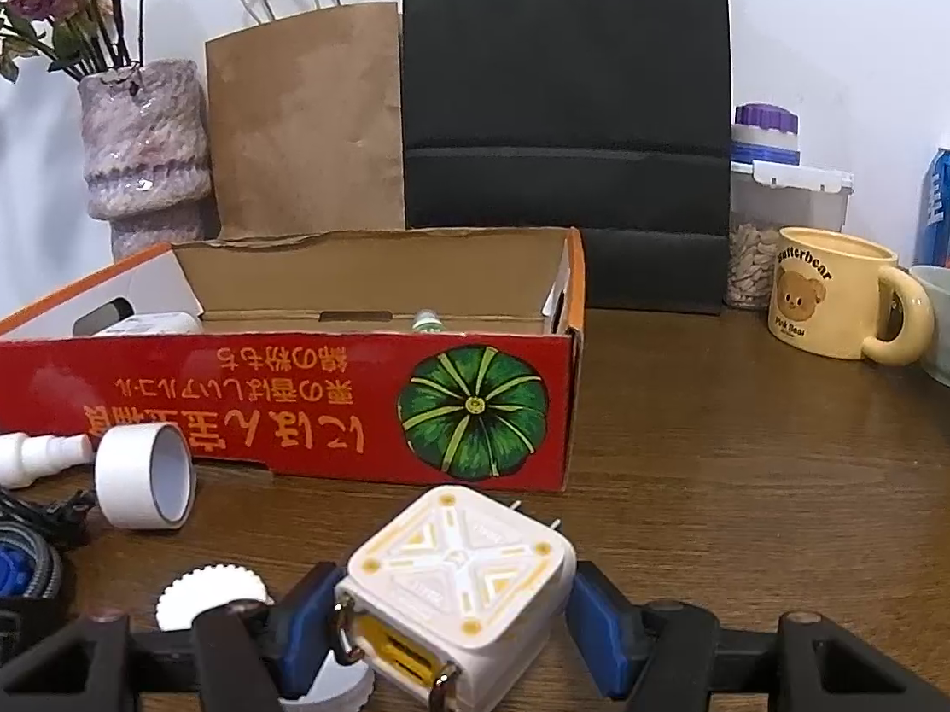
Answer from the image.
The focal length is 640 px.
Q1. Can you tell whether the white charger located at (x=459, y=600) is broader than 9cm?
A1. no

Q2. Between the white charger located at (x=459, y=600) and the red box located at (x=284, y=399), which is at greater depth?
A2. the red box

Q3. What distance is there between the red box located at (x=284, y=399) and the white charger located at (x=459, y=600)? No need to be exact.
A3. 17cm

